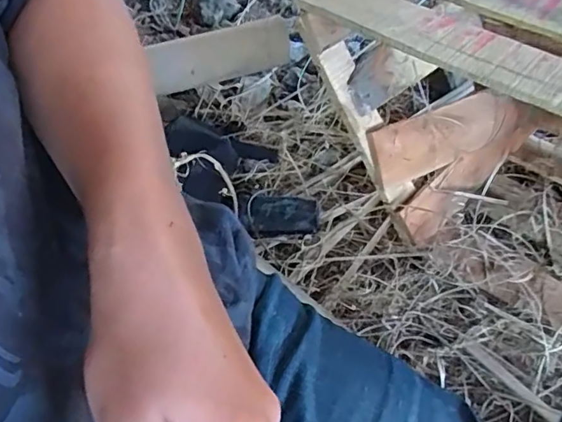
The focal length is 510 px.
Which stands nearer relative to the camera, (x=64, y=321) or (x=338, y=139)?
(x=64, y=321)

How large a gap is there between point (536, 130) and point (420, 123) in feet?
0.968

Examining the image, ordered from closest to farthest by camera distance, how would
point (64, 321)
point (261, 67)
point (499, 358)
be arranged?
point (64, 321) < point (499, 358) < point (261, 67)

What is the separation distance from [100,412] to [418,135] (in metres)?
0.597

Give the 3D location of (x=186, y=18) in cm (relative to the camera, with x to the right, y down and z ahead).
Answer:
(-20.8, -42.1, 111.1)

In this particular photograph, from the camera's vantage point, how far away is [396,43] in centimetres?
54.0

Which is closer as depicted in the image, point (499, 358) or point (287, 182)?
point (499, 358)

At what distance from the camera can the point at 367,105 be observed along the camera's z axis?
0.656m

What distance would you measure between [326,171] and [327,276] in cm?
18.5

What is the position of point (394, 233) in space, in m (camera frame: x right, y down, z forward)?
(0.171, 0.034, 0.759)

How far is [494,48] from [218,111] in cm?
51.5

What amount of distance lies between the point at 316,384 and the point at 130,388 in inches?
9.21

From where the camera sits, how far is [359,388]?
39.7 centimetres

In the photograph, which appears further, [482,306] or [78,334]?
[482,306]

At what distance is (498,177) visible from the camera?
2.585ft

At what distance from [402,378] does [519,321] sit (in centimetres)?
30.5

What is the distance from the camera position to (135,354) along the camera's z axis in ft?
0.616

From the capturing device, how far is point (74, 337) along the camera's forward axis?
10.55 inches

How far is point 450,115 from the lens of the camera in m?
0.698

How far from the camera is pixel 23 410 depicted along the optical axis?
0.737 ft

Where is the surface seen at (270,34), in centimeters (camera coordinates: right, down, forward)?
(-2.0, -33.2, 95.2)

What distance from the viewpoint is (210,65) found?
0.938 m

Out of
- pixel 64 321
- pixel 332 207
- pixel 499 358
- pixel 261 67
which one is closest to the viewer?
pixel 64 321
